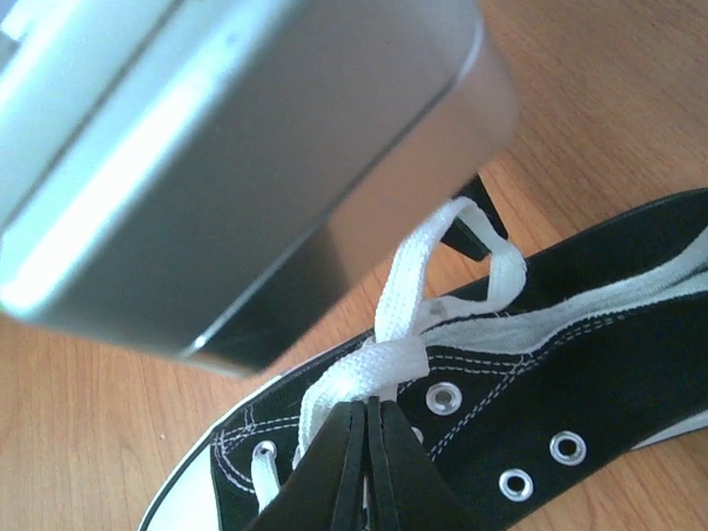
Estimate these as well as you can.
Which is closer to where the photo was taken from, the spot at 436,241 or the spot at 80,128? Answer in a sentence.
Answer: The spot at 80,128 is the nearer one.
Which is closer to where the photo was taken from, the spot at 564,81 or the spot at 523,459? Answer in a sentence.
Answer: The spot at 523,459 is the nearer one.
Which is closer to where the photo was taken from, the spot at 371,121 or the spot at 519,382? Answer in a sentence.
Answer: The spot at 371,121 is the nearer one.
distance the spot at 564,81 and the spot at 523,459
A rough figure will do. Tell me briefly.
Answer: approx 15cm
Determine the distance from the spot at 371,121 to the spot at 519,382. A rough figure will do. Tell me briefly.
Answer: Close to 11cm.
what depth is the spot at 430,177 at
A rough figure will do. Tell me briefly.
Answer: Maybe 4cm.
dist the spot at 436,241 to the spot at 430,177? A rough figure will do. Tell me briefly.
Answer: Roughly 8cm.
